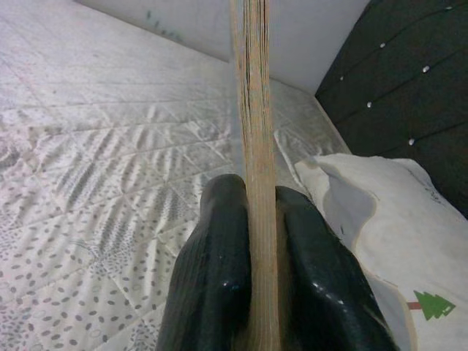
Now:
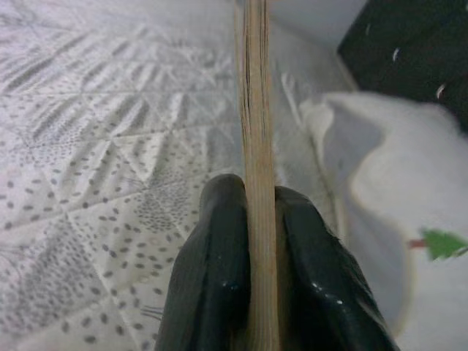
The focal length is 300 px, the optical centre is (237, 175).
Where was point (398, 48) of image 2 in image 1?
[371, 102]
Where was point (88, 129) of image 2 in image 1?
[138, 231]
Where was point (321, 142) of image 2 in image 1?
[321, 205]
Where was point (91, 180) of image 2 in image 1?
[153, 282]
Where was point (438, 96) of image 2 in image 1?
[410, 148]
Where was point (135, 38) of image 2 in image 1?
[151, 123]
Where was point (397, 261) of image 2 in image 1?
[401, 321]
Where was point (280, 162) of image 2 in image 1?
hidden
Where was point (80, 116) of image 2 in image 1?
[129, 219]
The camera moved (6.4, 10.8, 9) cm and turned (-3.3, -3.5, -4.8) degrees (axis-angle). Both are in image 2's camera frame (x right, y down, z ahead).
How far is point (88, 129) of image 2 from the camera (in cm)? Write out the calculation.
Match in image 1: (138, 231)
Lens distortion: small
Corrected for the turn = (138, 231) rotated by (3.3, 3.5, 4.8) degrees = (155, 205)
Parallax in y = 205 - 129 = 76 px
Pixels from centre = 205 - 175 = 30 px
Depth = (focal length × move down - pixels from centre × move ahead) / parallax = (300 × 10.8 - 30 × 9) / 76 = (3240 - 270) / 76 = 2970 / 76 = 39.1 cm
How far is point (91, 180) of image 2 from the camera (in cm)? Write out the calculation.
Match in image 1: (153, 282)
Lens distortion: small
Corrected for the turn = (153, 282) rotated by (3.3, 3.5, 4.8) degrees = (166, 255)
Parallax in x = 166 - 91 = 75 px
Pixels from centre = 166 - 237 = -71 px
Depth = (focal length × move right - pixels from centre × move ahead) / parallax = (300 × 6.4 - (-71) × 9) / 75 = (1920 - (-639)) / 75 = 2559 / 75 = 34.1 cm
